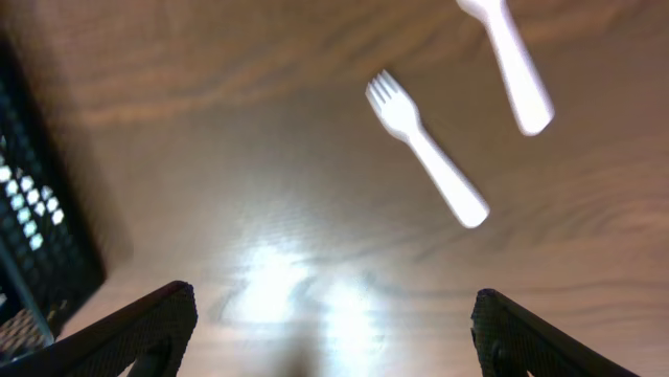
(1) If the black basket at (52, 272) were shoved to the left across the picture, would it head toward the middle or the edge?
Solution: The edge.
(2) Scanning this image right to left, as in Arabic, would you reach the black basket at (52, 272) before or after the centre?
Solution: After.
